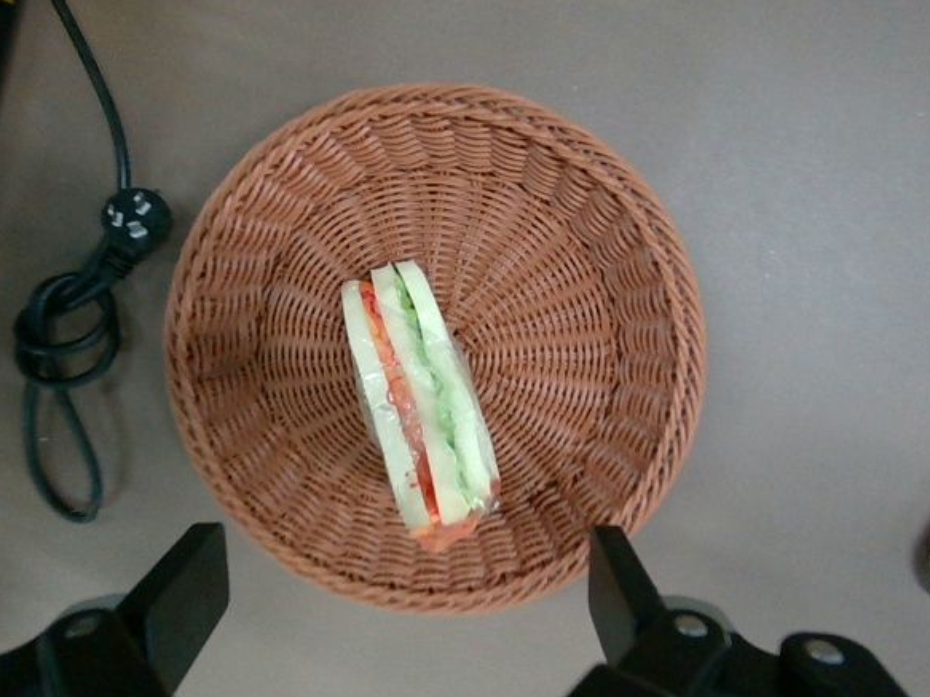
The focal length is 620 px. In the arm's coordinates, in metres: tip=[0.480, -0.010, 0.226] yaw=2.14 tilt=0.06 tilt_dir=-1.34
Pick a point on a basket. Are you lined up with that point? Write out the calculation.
Basket: pixel (583, 232)
Where the gripper would land: (447, 403)
Offset right in the picture ≈ 0.074 m
Offset up in the picture ≈ 0.083 m
Picture right, in the arm's axes = (cos(yaw), sin(yaw)) = (cos(2.14), sin(2.14)) = (-0.539, 0.842)
Picture up, in the arm's axes = (-sin(yaw), cos(yaw)) = (-0.842, -0.539)
Move = offset right · picture right + offset up · picture up = 0.074 · (-0.539, 0.842) + 0.083 · (-0.842, -0.539) = (-0.110, 0.018) m
Goal = tip + move = (0.480, -0.010) + (-0.110, 0.018) = (0.370, 0.008) m
Distance to move = √((-0.110)² + 0.018²) = 0.111 m
Lined up (within 0.02 m)? 0.111 ≥ 0.02, so no
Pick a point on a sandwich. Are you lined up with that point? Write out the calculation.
Sandwich: pixel (418, 409)
Where the gripper would land: (447, 403)
Offset right in the picture ≈ -0.014 m
Offset up in the picture ≈ -0.003 m
Picture right, in the arm's axes = (cos(yaw), sin(yaw)) = (cos(2.14), sin(2.14)) = (-0.539, 0.842)
Picture up, in the arm's axes = (-sin(yaw), cos(yaw)) = (-0.842, -0.539)
Move = offset right · picture right + offset up · picture up = -0.014 · (-0.539, 0.842) + (-0.003) · (-0.842, -0.539) = (0.010, -0.010) m
Goal = tip + move = (0.480, -0.010) + (0.010, -0.010) = (0.490, -0.020) m
Distance to move = √(0.010² + (-0.010)²) = 0.014 m
Lined up (within 0.02 m)? 0.014 < 0.02, so yes
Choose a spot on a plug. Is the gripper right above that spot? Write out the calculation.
Plug: pixel (136, 222)
Where the gripper would land: (447, 403)
Offset right in the picture ≈ -0.182 m
Offset up in the picture ≈ 0.090 m
Picture right, in the arm's axes = (cos(yaw), sin(yaw)) = (cos(2.14), sin(2.14)) = (-0.539, 0.842)
Picture up, in the arm's axes = (-sin(yaw), cos(yaw)) = (-0.842, -0.539)
Move = offset right · picture right + offset up · picture up = -0.182 · (-0.539, 0.842) + 0.090 · (-0.842, -0.539) = (0.022, -0.202) m
Goal = tip + move = (0.480, -0.010) + (0.022, -0.202) = (0.502, -0.212) m
Distance to move = √(0.022² + (-0.202)²) = 0.203 m
Lined up (within 0.02 m)? 0.203 ≥ 0.02, so no
